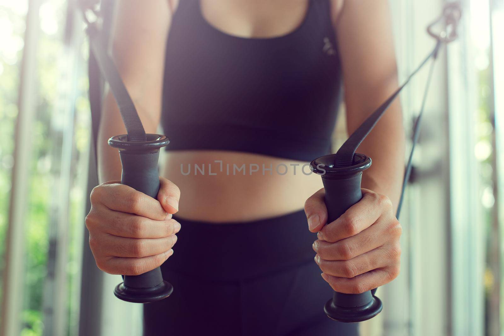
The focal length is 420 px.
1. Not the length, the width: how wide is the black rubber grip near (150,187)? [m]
0.033 meters
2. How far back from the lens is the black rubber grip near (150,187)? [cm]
37.1 centimeters
